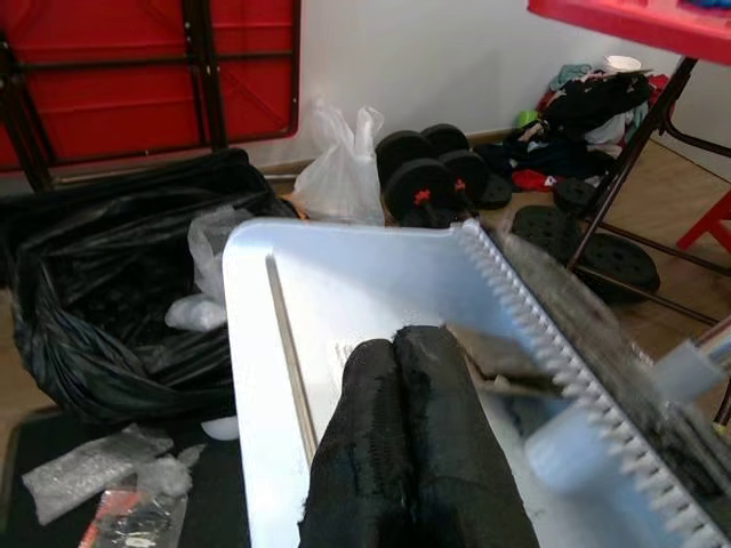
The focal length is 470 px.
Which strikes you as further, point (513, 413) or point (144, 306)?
point (144, 306)

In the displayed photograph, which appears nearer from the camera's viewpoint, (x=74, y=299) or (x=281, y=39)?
(x=74, y=299)

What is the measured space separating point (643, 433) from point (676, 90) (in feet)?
3.088

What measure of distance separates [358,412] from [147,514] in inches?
32.75

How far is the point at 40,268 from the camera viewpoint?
0.727 m

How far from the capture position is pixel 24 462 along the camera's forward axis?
0.784 meters

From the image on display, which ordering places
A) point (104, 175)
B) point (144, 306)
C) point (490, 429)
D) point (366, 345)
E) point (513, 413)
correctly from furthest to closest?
point (104, 175) → point (144, 306) → point (513, 413) → point (366, 345) → point (490, 429)

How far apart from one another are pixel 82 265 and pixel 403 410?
853 millimetres

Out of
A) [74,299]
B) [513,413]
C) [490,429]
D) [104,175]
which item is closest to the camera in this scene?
[490,429]

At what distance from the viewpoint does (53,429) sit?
827 millimetres

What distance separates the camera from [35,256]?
0.744m

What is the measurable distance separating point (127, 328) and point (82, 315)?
10.2 cm

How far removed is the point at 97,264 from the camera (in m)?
0.785

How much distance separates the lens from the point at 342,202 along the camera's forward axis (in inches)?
48.80

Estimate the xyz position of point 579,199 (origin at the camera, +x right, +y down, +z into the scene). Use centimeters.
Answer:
(67.8, -24.1, 149.2)

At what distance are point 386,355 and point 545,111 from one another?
1816mm

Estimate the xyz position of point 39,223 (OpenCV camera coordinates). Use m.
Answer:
(-0.576, -0.088, 0.803)

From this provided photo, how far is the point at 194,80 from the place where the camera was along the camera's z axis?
1046 millimetres

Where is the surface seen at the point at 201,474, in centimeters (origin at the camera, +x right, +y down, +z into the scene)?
(-29.1, 34.7, 79.8)

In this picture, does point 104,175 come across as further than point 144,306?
Yes

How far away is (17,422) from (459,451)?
1.032m

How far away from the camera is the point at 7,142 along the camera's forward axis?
968mm

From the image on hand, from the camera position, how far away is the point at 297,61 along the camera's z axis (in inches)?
44.88
